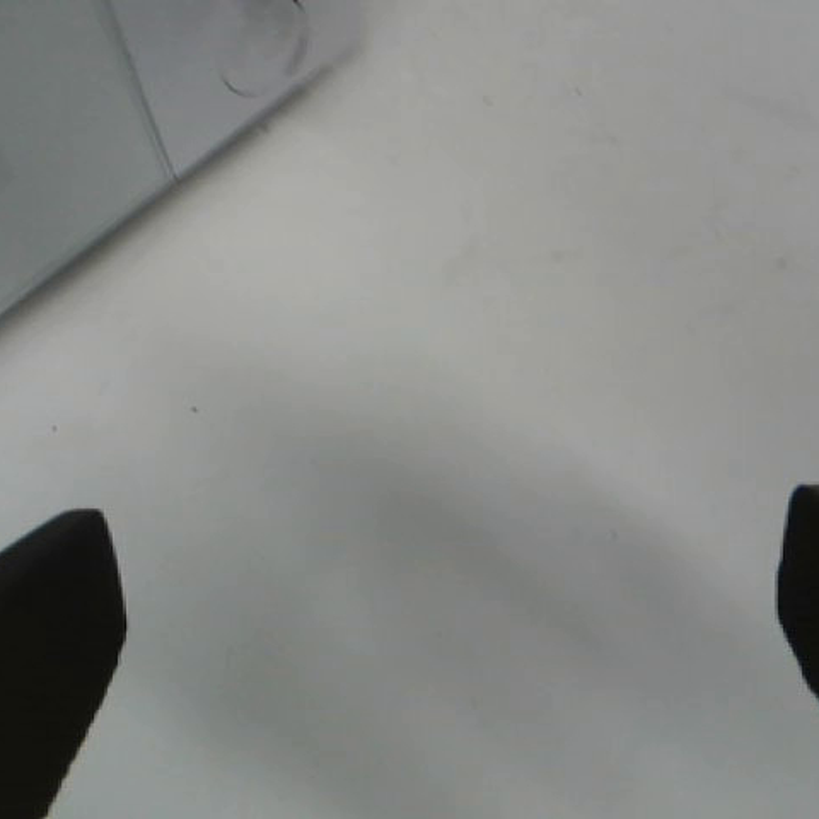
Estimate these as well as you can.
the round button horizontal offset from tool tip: Left 6.2 cm
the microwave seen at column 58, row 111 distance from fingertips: 19.2 cm
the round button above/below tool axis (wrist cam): Up 7.3 cm
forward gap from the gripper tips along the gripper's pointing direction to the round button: 21.1 cm
